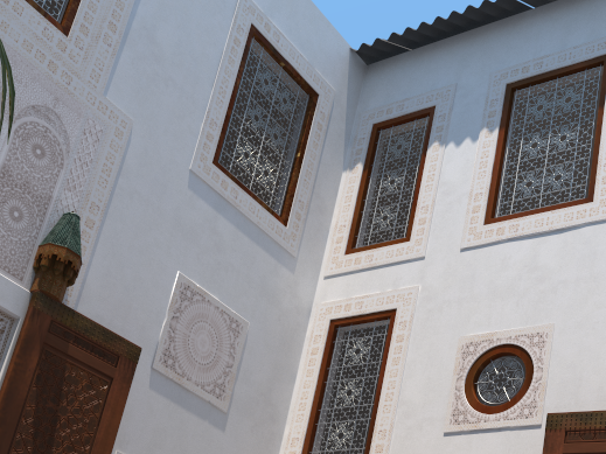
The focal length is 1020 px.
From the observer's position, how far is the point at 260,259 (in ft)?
19.4

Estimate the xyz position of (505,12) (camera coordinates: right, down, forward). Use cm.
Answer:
(125, -130, 662)

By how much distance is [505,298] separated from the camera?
528 centimetres

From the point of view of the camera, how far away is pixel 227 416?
5.43m

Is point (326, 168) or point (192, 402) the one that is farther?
point (326, 168)

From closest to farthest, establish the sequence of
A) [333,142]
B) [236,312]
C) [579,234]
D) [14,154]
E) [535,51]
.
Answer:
[14,154] → [579,234] → [236,312] → [535,51] → [333,142]

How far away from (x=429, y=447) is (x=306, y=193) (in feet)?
6.30

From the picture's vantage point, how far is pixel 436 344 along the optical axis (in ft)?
17.7

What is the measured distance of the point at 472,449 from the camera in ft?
16.0

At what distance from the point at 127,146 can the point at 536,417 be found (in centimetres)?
239

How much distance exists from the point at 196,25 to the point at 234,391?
1.97 meters

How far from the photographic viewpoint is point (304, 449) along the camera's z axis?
5579 mm

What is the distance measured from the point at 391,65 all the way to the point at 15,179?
3.00m

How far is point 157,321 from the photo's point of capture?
17.0 feet

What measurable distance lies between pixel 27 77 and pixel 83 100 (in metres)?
0.31

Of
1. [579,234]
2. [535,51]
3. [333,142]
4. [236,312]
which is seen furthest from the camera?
[333,142]

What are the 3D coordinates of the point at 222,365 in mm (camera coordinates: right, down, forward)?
(-432, 732, 5469)

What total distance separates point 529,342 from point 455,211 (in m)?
1.09

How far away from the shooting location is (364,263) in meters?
6.09

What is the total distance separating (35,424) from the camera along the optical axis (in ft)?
14.4

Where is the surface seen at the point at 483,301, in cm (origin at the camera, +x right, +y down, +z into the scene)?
(95, 38, 536)

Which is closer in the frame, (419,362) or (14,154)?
(14,154)

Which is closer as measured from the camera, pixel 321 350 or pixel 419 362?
pixel 419 362
